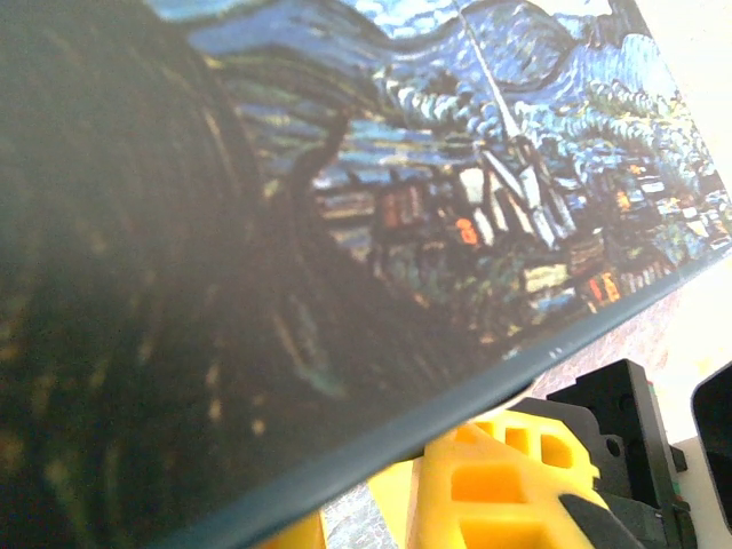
The depth offset of the spot at pixel (357,528) relative to the spot at pixel (699,477) is 3.2 inches.
The spot at pixel (694,331) sits 23.0 inches from the camera.
Seen from the camera, the spot at pixel (706,510) lies at a depth of 5.6 inches.
Looking through the camera, the spot at pixel (502,502) is about 2.6 inches away.
The spot at pixel (429,470) has a depth from the camera of 2.8 inches.
From where the picture was taken, the spot at pixel (715,510) is about 5.5 inches away.
